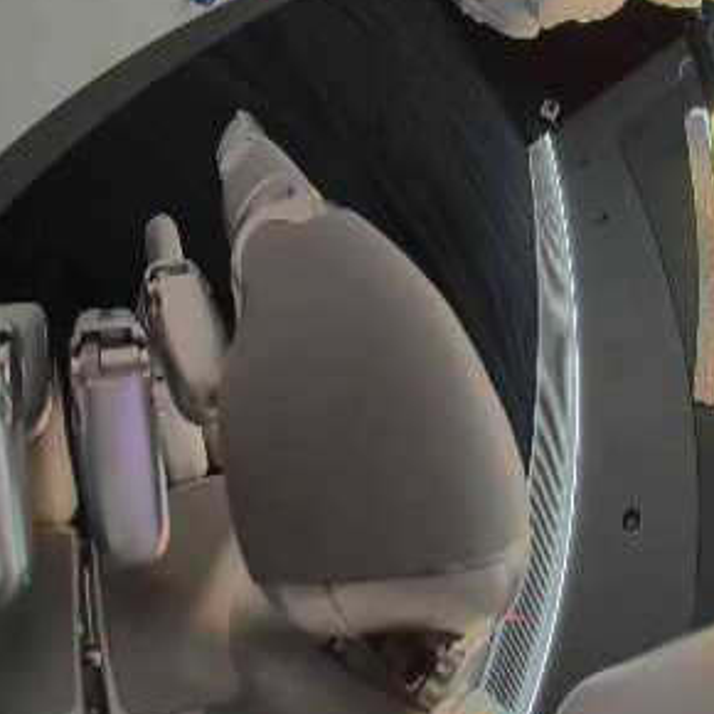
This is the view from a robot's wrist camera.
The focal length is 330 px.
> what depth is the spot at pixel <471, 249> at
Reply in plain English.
1.35 m, roughly.
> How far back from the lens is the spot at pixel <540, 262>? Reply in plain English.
Maybe 2.04 m.
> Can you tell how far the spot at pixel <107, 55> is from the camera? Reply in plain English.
About 0.15 m.
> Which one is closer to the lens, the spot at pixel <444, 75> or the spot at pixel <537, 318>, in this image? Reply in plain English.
The spot at pixel <444, 75> is in front.
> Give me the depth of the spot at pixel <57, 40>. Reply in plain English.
Looks like 0.10 m.
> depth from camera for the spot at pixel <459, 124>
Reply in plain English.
1.50 m from the camera.
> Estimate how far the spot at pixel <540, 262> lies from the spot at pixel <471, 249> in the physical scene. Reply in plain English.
Close to 1.02 m.
